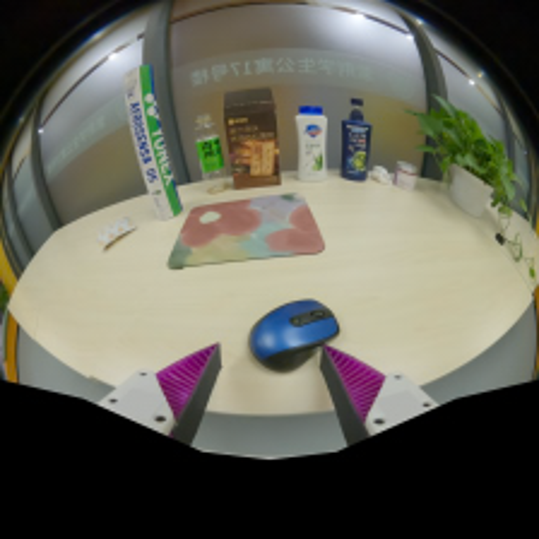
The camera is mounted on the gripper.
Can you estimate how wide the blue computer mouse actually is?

I'd put it at 5.6 cm.

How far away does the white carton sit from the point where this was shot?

About 42.7 cm from the camera.

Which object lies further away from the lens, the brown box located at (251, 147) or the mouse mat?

That's the brown box.

